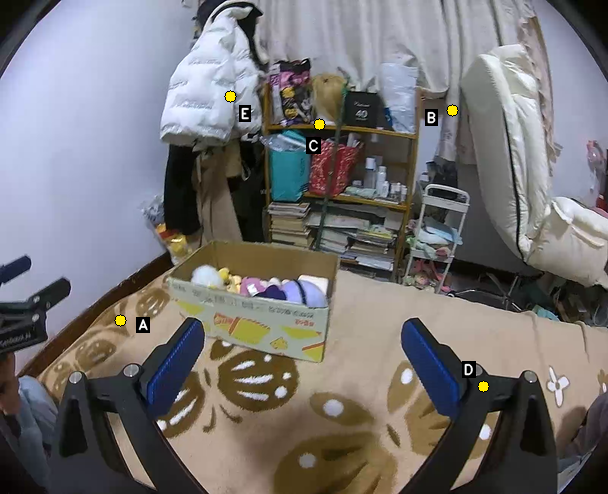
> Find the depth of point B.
793 mm
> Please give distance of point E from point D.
1002 mm
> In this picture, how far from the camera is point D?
51 mm
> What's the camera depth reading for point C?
961 mm
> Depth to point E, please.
733 mm
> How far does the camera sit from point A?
376 mm
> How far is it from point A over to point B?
1435 mm
